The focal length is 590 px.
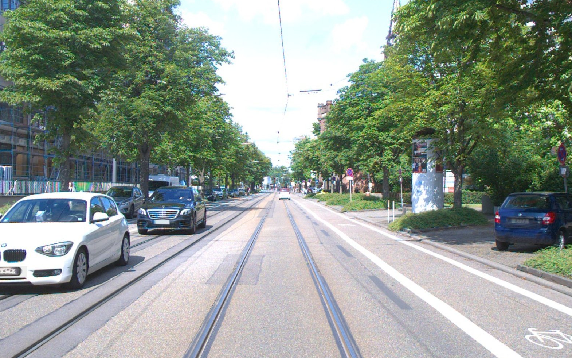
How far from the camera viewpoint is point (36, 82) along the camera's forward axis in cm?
2105

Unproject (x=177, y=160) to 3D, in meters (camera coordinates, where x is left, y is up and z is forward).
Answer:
(10.06, 1.63, 54.28)

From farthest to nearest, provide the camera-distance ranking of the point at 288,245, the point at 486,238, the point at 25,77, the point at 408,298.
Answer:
1. the point at 25,77
2. the point at 486,238
3. the point at 288,245
4. the point at 408,298

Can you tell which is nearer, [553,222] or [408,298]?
[408,298]

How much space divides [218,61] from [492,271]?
90.7 feet

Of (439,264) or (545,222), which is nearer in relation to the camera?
(439,264)

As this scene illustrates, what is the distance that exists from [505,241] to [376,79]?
2822cm

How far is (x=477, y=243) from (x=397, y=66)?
13.4 meters

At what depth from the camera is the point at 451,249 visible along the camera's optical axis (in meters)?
15.9

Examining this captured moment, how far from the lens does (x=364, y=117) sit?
4563 centimetres

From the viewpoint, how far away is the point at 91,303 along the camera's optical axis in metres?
7.74

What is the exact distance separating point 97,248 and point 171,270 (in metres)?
1.72

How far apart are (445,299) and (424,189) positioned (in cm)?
2120

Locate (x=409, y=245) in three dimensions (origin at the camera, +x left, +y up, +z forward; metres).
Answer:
(-3.53, -1.81, 16.86)

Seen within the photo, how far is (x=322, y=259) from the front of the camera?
42.2 feet

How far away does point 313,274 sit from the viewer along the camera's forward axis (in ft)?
34.8

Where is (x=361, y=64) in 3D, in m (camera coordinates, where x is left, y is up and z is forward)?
(-5.82, 8.41, 45.79)

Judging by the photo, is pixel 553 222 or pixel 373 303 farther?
pixel 553 222

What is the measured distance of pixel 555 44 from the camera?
17195 millimetres

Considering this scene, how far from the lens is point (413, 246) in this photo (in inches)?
661

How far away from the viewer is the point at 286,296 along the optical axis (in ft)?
27.6

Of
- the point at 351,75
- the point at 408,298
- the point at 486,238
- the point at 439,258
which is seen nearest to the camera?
the point at 408,298

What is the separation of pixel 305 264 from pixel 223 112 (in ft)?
183
